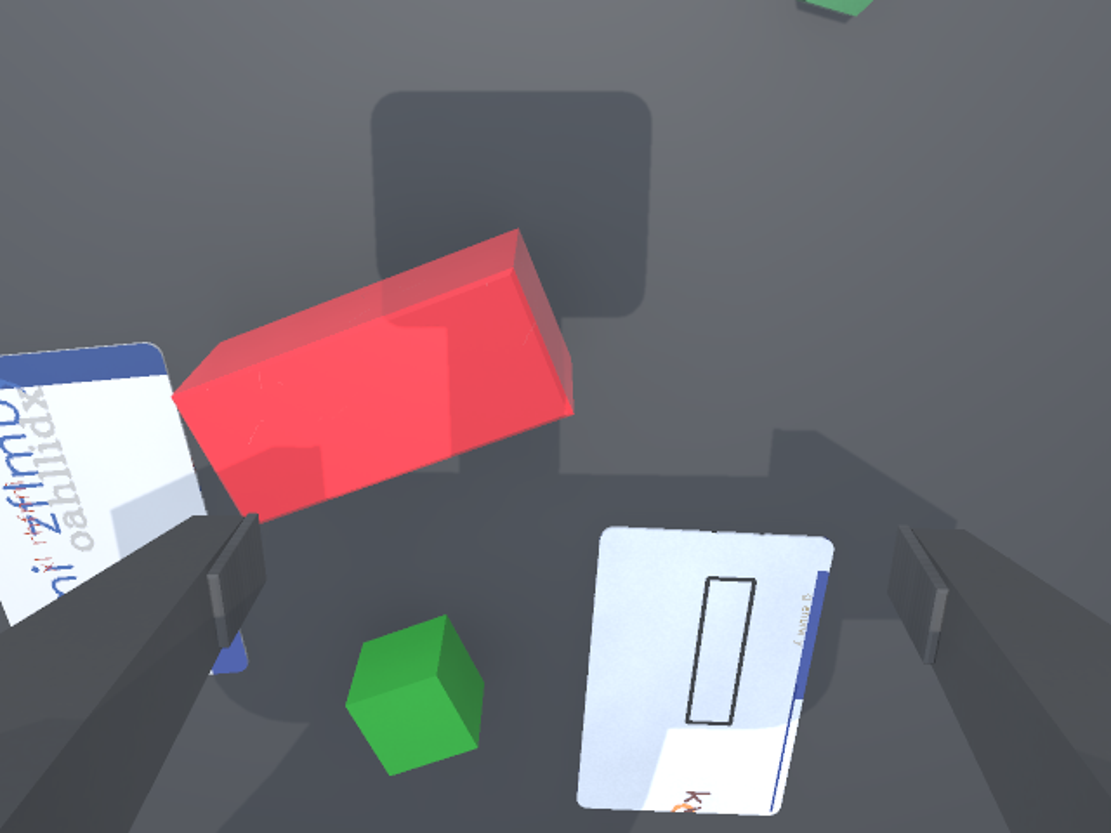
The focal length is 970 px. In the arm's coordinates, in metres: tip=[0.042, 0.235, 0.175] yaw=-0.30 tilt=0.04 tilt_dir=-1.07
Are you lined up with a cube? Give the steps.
Cube: at (417, 696)
Where the gripper would land: (566, 331)
Error right in the image ≈ -0.032 m
Error up in the image ≈ -0.077 m
Image right, in the arm's axes = (cos(yaw), sin(yaw)) = (cos(-0.30), sin(-0.30)) = (0.955, -0.296)
Image up, in the arm's axes = (-sin(yaw), cos(yaw)) = (0.296, 0.955)
Move = error right × image right + error up × image up = -0.032 × (0.955, -0.296) + (-0.077) × (0.296, 0.955) = (-0.053, -0.064) m
New position = tip + move = (0.042, 0.235) + (-0.053, -0.064) = (-0.011, 0.171) m
Length of the move = √((-0.053)² + (-0.064)²) = 0.083 m
Lined up (within 0.02 m)? 0.083 ≥ 0.02, so no
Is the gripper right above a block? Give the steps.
Block: at (381, 380)
Where the gripper would land: (566, 331)
Error right in the image ≈ -0.033 m
Error up in the image ≈ 0.001 m
Image right, in the arm's axes = (cos(yaw), sin(yaw)) = (cos(-0.30), sin(-0.30)) = (0.955, -0.296)
Image up, in the arm's axes = (-sin(yaw), cos(yaw)) = (0.296, 0.955)
Move = error right × image right + error up × image up = -0.033 × (0.955, -0.296) + 0.001 × (0.296, 0.955) = (-0.031, 0.011) m
New position = tip + move = (0.042, 0.235) + (-0.031, 0.011) = (0.011, 0.246) m
Length of the move = √((-0.031)² + 0.011²) = 0.033 m
Lined up (within 0.02 m)? 0.033 ≥ 0.02, so no
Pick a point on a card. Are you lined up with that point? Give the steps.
Card: at (698, 669)
Where the gripper would land: (566, 331)
Error right in the image ≈ 0.033 m
Error up in the image ≈ -0.087 m
Image right, in the arm's axes = (cos(yaw), sin(yaw)) = (cos(-0.30), sin(-0.30)) = (0.955, -0.296)
Image up, in the arm's axes = (-sin(yaw), cos(yaw)) = (0.296, 0.955)
Move = error right × image right + error up × image up = 0.033 × (0.955, -0.296) + (-0.087) × (0.296, 0.955) = (0.006, -0.093) m
New position = tip + move = (0.042, 0.235) + (0.006, -0.093) = (0.048, 0.142) m
Length of the move = √(0.006² + (-0.093)²) = 0.093 m
Lined up (within 0.02 m)? 0.093 ≥ 0.02, so no
